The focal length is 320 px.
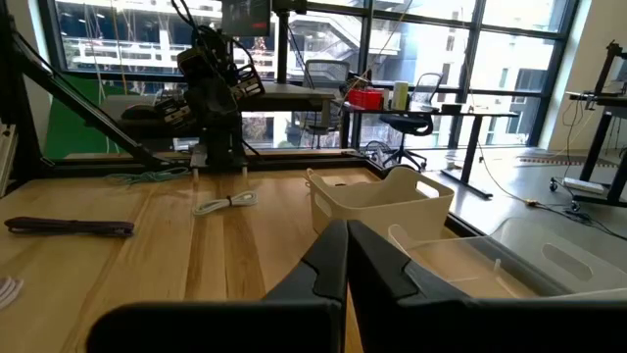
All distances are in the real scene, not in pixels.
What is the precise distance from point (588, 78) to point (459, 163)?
7.416 ft

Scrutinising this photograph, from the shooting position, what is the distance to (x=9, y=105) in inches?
22.69

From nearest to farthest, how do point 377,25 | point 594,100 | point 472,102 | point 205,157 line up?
point 205,157 < point 594,100 < point 377,25 < point 472,102

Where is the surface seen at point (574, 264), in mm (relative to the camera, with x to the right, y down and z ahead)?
(278, 94, 342)

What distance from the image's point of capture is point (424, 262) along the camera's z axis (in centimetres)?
43.9

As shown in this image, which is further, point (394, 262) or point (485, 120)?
point (485, 120)

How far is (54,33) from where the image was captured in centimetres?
286.2

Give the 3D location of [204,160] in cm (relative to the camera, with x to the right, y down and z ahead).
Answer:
(-26.5, -4.0, 73.0)

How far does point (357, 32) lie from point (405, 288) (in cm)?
399.0

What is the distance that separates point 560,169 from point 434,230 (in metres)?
4.383

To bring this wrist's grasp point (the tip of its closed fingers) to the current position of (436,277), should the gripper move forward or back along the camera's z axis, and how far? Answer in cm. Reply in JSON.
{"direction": "back", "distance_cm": 4.3}

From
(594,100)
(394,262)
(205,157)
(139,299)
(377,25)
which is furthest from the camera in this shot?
(377,25)

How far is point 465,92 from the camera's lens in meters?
4.288

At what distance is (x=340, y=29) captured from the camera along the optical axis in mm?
3591

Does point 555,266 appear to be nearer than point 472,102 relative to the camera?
Yes

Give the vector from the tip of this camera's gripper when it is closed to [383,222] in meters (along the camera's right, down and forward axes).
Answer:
(0.074, 0.040, 0.309)

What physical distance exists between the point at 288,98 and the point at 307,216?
655mm

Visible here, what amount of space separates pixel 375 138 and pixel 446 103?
1.209 m

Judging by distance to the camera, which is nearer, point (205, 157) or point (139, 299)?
point (139, 299)

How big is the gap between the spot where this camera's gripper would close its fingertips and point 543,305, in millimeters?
76

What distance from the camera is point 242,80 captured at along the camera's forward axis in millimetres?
570

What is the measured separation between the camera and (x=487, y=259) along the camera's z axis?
0.455m

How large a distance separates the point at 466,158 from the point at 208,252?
10.839ft

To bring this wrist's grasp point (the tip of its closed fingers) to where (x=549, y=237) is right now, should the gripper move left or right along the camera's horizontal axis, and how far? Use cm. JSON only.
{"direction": "right", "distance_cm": 25.7}

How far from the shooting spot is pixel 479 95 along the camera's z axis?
4.340m

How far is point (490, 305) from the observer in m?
0.035

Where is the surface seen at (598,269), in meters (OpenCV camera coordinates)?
(0.286, 0.094, 0.322)
